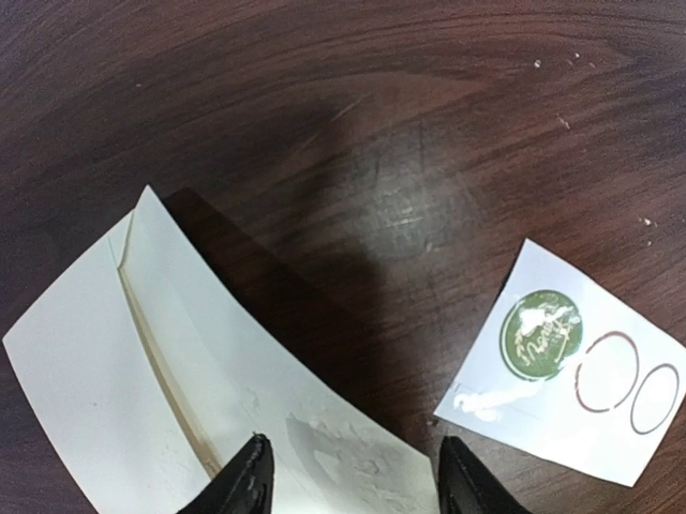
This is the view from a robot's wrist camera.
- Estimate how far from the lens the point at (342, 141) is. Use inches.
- Maybe 4.5in.
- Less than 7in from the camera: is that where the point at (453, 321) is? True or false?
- True.
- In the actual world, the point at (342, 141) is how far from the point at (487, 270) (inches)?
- Best guess: 2.5in.
